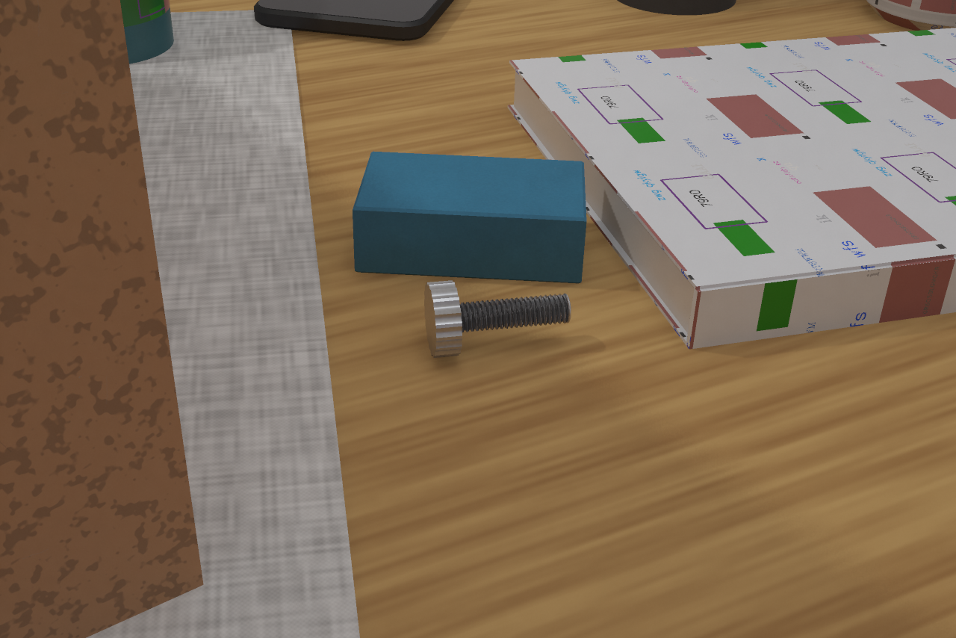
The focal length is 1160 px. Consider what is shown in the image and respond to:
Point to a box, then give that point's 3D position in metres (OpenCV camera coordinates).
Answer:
[470, 217], at (-0.002, -0.028, 0.320)

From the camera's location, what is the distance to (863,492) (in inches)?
10.11

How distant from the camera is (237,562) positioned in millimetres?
231

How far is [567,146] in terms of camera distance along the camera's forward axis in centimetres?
38.3

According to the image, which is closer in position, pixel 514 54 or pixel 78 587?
pixel 78 587

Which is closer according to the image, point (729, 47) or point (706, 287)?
point (706, 287)

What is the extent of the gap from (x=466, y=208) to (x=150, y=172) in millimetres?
120

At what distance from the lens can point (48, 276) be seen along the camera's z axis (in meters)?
0.177

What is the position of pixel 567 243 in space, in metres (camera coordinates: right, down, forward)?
(0.025, -0.021, 0.322)

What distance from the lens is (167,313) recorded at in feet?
1.010

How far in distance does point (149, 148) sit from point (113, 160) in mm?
230

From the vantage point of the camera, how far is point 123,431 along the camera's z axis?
19.8 cm

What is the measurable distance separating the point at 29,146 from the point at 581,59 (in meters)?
0.293

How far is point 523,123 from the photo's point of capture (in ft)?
1.388

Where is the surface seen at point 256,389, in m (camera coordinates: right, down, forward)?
(-0.053, 0.017, 0.280)

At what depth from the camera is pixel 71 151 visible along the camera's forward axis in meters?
0.170

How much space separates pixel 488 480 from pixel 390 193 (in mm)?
104

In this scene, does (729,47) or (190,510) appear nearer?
(190,510)
